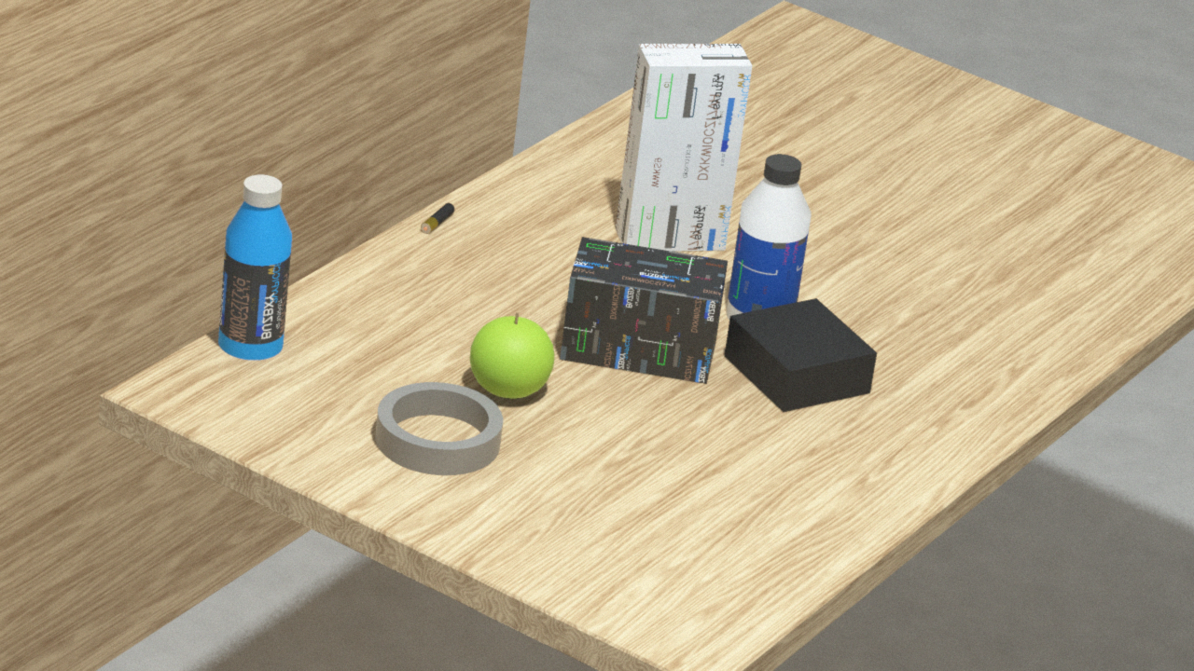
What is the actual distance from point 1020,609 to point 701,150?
940mm

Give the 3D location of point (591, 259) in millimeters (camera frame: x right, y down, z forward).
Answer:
(-4, -62, 3217)

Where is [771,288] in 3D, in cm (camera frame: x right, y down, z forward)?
(14.5, -3.9, 328.0)

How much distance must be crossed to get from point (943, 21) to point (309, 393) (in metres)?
2.315

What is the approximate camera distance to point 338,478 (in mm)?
3041

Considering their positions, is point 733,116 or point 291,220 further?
point 291,220

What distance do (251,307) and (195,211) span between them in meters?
0.547

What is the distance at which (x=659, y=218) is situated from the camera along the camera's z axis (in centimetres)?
338.4

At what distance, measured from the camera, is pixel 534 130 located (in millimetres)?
4902

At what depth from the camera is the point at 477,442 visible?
306.3 centimetres

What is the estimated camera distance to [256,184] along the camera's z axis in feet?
10.238

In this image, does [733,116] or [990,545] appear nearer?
[733,116]

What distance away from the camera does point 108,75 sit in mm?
3481

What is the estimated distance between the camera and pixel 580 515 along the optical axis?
9.954 feet

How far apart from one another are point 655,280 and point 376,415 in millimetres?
257

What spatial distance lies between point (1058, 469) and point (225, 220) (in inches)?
43.02

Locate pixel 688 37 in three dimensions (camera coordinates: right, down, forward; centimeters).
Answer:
(12.0, -39.0, 517.4)

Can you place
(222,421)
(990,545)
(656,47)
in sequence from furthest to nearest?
(990,545), (656,47), (222,421)

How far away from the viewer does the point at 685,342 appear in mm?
3205

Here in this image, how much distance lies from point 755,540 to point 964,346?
1.236ft

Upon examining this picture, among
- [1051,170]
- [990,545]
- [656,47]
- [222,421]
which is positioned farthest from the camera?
[990,545]

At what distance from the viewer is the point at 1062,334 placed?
335.7cm
